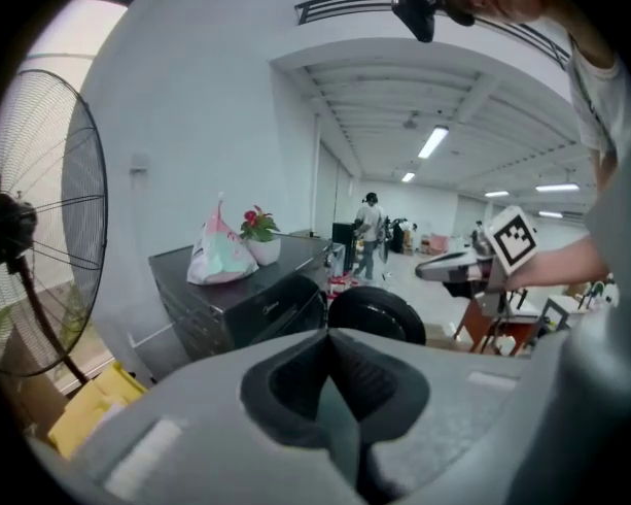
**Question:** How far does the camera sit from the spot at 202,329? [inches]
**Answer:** The camera is 11.0 in from the spot at 202,329.

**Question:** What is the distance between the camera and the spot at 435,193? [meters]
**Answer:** It's roughly 4.152 m from the lens.

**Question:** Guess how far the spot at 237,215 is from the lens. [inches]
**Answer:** Approximately 41.3 in.

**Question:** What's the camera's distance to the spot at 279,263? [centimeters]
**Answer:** The spot at 279,263 sits about 44.0 cm away.

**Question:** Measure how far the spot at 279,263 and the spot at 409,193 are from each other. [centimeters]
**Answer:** The distance is about 549.6 cm.

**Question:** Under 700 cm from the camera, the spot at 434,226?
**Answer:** yes

